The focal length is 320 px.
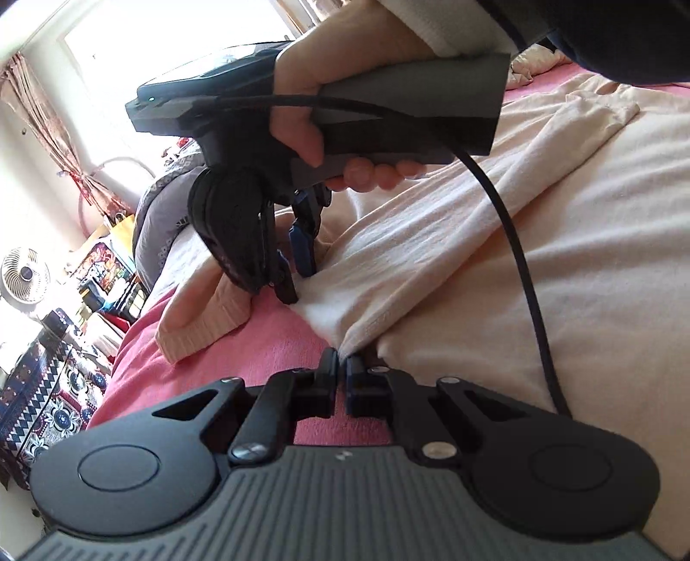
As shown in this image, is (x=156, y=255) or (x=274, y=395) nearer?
(x=274, y=395)

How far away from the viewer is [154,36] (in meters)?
1.88

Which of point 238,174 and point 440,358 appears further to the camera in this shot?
point 238,174

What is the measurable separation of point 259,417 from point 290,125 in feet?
0.41

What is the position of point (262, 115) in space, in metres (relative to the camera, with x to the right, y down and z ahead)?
(-0.043, -0.083, 0.143)

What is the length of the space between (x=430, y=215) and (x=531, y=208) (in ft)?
0.22

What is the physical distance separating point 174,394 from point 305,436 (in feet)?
0.50

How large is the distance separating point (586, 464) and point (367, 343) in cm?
10.9

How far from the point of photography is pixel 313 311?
198 millimetres

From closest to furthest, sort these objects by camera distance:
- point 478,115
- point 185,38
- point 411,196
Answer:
point 478,115
point 411,196
point 185,38

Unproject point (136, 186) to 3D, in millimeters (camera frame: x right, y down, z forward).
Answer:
(-1545, -693, 1927)

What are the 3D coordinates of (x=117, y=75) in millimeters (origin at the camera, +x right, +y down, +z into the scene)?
(-2083, -1867, 1908)

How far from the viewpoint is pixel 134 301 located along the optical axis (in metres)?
1.50

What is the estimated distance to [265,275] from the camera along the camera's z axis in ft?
0.68

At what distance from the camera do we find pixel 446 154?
0.451 feet

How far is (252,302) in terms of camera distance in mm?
276

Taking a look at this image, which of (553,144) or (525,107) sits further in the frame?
(525,107)

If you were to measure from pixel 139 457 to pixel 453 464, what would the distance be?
0.216ft

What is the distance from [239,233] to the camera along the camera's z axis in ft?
0.59

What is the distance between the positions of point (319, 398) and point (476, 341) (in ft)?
0.22

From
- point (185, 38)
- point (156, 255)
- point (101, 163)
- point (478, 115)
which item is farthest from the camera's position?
point (185, 38)

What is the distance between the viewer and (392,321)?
148 mm

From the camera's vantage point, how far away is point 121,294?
143.1 centimetres
